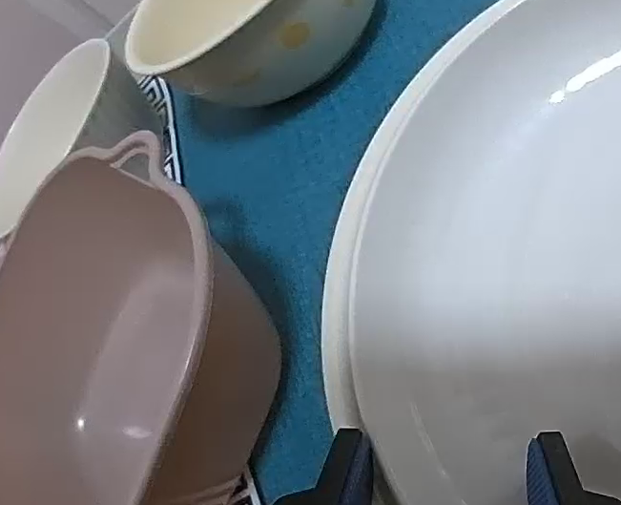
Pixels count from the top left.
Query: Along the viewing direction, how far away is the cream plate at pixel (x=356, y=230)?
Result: 0.139m.
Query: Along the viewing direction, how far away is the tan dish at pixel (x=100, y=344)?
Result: 0.277m.
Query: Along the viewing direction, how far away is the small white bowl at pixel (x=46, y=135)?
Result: 0.340m.
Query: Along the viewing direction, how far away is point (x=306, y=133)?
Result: 0.263m.
